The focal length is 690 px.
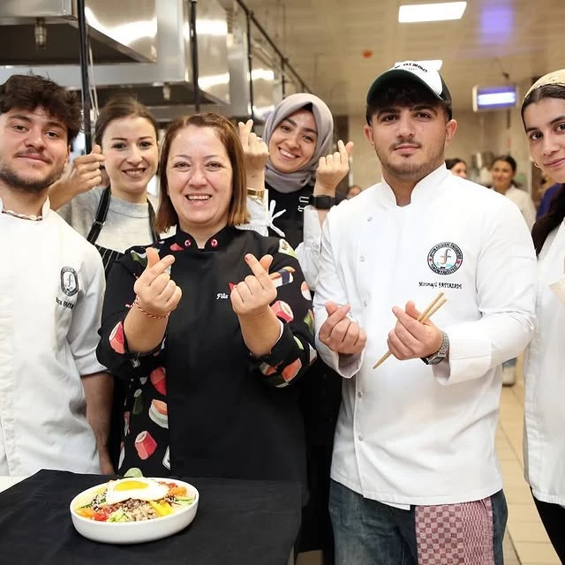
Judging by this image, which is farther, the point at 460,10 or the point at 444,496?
the point at 460,10

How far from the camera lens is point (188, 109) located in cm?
450

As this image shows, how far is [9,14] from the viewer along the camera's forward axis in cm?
214

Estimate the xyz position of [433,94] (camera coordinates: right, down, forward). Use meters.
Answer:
(0.36, -0.44, 1.62)

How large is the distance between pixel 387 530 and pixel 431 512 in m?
0.15

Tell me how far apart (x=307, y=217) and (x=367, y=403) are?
76 centimetres

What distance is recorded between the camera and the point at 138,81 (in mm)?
3494

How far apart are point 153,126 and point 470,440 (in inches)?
65.0

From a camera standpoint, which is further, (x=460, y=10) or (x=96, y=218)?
(x=460, y=10)

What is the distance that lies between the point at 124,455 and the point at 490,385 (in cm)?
85

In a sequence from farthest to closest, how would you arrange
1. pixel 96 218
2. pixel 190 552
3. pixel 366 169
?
pixel 366 169
pixel 96 218
pixel 190 552

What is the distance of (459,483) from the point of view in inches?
59.7

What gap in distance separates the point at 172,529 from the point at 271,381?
496mm

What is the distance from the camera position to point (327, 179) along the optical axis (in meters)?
2.21

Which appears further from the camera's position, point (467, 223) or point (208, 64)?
point (208, 64)

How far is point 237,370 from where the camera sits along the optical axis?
5.04 feet

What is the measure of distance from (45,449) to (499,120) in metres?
14.1

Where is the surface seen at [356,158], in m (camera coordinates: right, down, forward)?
(1.54, -2.58, 14.42)

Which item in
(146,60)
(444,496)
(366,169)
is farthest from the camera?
(366,169)

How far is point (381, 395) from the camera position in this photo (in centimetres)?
160

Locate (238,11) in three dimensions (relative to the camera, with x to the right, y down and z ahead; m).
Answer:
(-0.38, -2.35, 6.02)

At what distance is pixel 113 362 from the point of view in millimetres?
1513

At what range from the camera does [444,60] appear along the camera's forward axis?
9.33m
